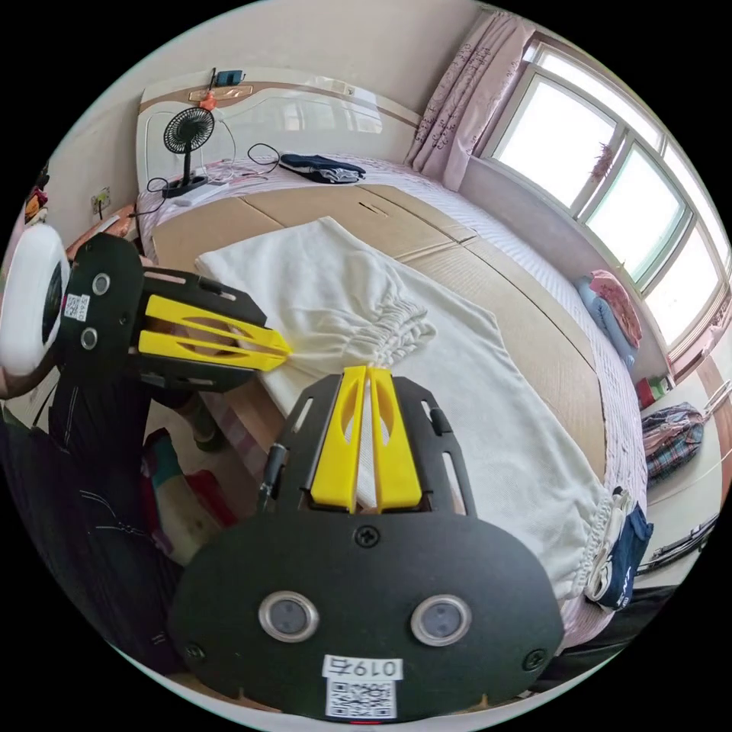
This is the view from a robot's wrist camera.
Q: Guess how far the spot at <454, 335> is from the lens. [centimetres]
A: Looks like 43.0 cm.
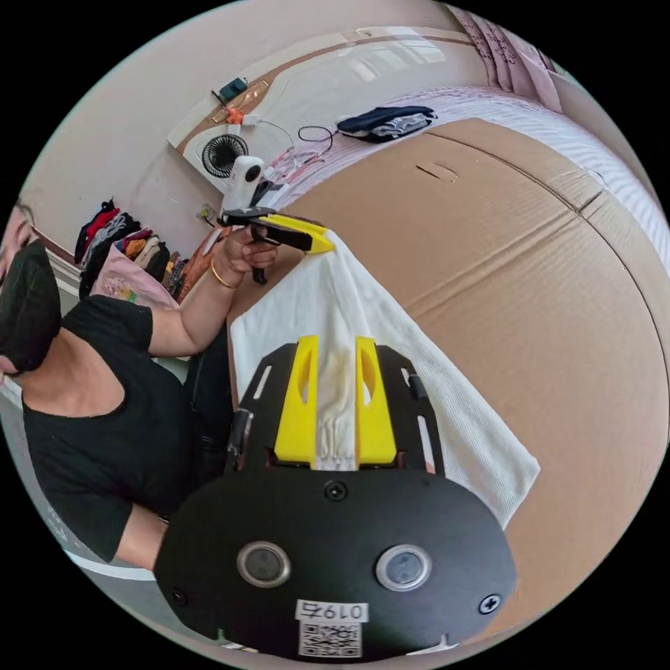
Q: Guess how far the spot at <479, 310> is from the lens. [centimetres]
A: Looks like 26.2 cm.
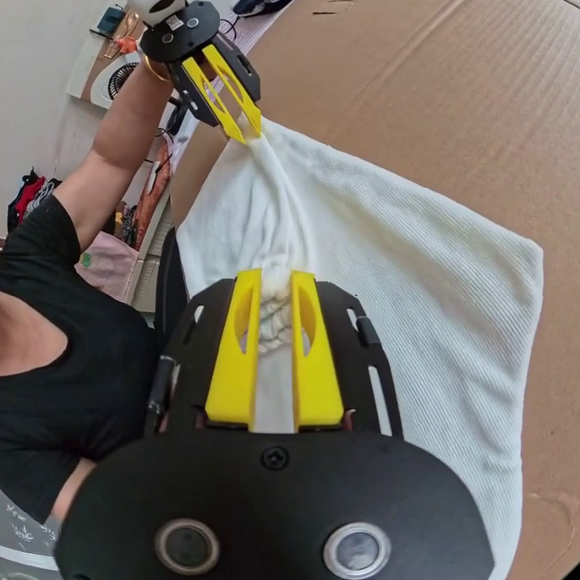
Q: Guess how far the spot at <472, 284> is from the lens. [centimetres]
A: Looks like 16.1 cm.
